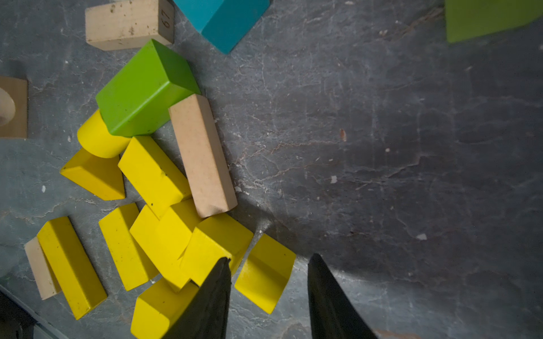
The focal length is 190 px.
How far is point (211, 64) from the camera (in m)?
0.135
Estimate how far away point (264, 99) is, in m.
0.125
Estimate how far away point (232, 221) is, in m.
0.131
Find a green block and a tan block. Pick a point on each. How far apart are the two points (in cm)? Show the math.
Green block: pixel (144, 91), depth ≈ 11.8 cm
Tan block: pixel (202, 156), depth ≈ 12.6 cm
Gap in the image plane ≈ 5.0 cm
Depth gap = 12.6 − 11.8 = 0.8 cm
Total distance = √(gap in the image plane² + depth gap²) = √(5.0² + 0.8²) = 5.1 cm
